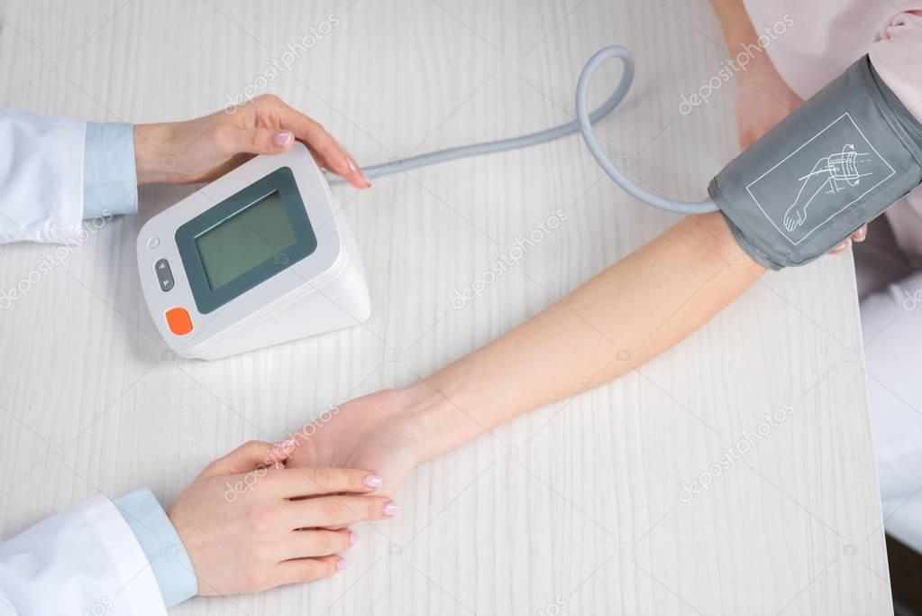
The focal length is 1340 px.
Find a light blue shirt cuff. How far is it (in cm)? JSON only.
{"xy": [159, 545], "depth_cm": 88.5}
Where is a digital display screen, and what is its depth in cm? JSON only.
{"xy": [244, 240], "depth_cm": 95.1}
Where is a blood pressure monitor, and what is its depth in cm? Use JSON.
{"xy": [251, 262], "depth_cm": 94.1}
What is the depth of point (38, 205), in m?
0.998
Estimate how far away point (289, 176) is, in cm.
95.3
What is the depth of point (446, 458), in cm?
92.9
